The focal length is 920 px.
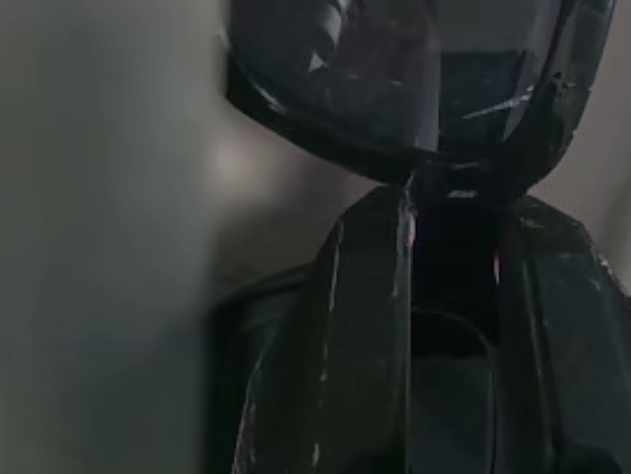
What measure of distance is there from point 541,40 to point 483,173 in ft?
0.063

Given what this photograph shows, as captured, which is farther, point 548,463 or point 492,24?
point 492,24

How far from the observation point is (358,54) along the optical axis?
0.391ft

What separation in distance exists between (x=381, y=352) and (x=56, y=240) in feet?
0.203

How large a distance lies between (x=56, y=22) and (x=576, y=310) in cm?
7.7

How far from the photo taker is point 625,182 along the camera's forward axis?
0.141 metres

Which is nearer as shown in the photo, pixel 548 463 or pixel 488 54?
pixel 548 463

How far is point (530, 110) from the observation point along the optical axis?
4.64 inches

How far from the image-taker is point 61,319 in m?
0.143

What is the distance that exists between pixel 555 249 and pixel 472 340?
2.5 cm

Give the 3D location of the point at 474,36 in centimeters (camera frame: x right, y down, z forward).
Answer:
(2.1, -2.6, 11.7)

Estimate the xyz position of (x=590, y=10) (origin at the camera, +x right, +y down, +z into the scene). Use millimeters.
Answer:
(34, -28, 111)

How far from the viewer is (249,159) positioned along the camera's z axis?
0.495ft

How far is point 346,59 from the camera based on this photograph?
120 mm

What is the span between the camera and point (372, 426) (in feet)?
0.283

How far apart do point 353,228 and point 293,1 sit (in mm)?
31

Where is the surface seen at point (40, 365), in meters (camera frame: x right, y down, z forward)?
(-0.042, 0.019, 0.145)

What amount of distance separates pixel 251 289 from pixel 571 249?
0.215 feet

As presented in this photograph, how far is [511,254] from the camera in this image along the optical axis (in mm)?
110

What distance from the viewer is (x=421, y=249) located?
0.415 ft
